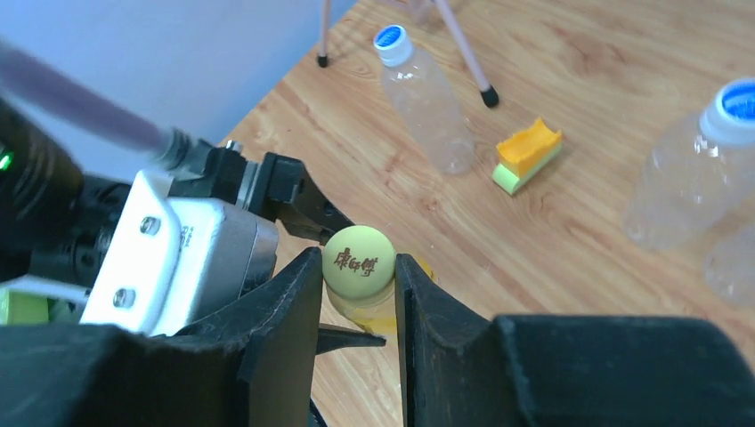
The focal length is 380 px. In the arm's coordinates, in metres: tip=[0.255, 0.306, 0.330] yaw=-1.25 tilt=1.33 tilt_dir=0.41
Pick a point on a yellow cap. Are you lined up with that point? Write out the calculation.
Yellow cap: pixel (360, 253)
Going straight down, the gripper lands at: (358, 257)
Offset right in the image ≈ 0.002 m
Offset up in the image ≈ 0.002 m
Image right, in the arm's axes = (cos(yaw), sin(yaw)) = (cos(-1.25), sin(-1.25)) = (0.315, -0.949)
Image up, in the arm's axes = (-sin(yaw), cos(yaw)) = (0.949, 0.315)
Move = offset right * image right + offset up * image up = 0.002 * (0.315, -0.949) + 0.002 * (0.949, 0.315) = (0.003, -0.001) m
Goal = tip + move = (0.255, 0.306) + (0.003, -0.001) = (0.258, 0.305) m
Distance to move = sqrt(0.003^2 + (-0.001)^2) = 0.003 m
Lined up (within 0.02 m)? 0.003 < 0.02, so yes
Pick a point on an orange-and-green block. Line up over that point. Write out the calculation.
Orange-and-green block: pixel (531, 149)
Going straight down, the gripper lands at: (358, 257)
Offset right in the image ≈ 0.085 m
Offset up in the image ≈ 0.193 m
Image right, in the arm's axes = (cos(yaw), sin(yaw)) = (cos(-1.25), sin(-1.25)) = (0.315, -0.949)
Image up, in the arm's axes = (-sin(yaw), cos(yaw)) = (0.949, 0.315)
Move = offset right * image right + offset up * image up = 0.085 * (0.315, -0.949) + 0.193 * (0.949, 0.315) = (0.210, -0.020) m
Goal = tip + move = (0.255, 0.306) + (0.210, -0.020) = (0.465, 0.286) m
Distance to move = sqrt(0.210^2 + (-0.020)^2) = 0.211 m
Lined up to begin with (within 0.02 m)? 0.211 >= 0.02, so no
